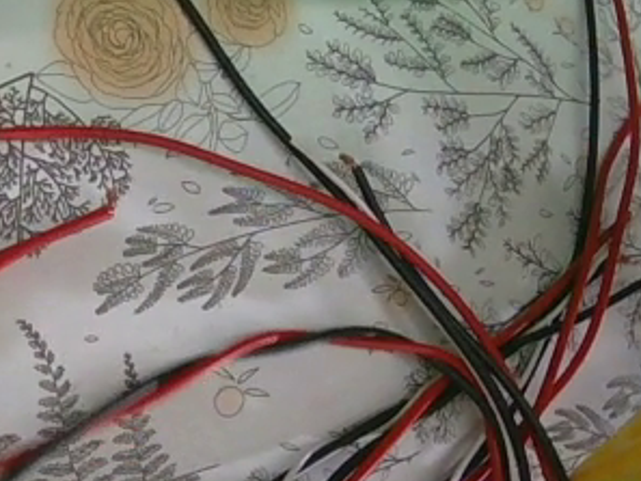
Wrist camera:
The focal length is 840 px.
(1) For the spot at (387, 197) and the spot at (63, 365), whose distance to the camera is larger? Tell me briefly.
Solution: The spot at (387, 197) is further away.
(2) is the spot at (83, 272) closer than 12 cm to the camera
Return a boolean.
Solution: False
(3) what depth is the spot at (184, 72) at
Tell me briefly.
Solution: Close to 23.4 cm.
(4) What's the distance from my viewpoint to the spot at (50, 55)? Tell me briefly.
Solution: 21.5 cm, roughly.
